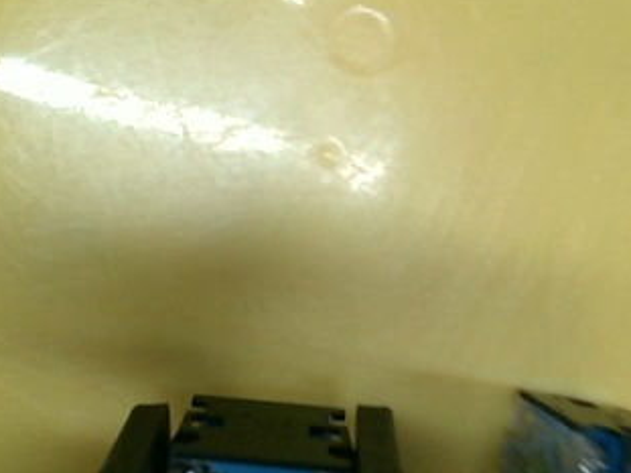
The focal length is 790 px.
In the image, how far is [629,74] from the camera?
0.196m

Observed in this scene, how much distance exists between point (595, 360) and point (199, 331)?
98 millimetres

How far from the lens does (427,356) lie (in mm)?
194

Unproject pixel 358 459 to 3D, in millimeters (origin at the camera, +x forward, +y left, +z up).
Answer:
(140, -7, -39)

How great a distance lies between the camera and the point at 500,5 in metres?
0.191

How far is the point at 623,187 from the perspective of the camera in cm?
19.7

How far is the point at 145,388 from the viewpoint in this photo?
0.186 meters

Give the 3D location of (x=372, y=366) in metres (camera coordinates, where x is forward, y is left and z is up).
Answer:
(0.192, -0.014, -0.031)

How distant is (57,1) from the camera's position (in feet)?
0.584

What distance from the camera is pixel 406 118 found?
190 mm

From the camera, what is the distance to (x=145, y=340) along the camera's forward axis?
0.608 feet

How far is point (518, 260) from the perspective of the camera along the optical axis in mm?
195

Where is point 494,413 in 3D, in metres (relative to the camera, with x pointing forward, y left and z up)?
(0.196, -0.044, -0.043)

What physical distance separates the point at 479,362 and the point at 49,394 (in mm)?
102

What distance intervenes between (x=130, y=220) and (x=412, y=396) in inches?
3.13

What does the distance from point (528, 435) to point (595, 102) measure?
0.272 ft

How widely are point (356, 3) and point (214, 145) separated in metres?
0.049

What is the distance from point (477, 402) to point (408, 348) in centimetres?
2.2
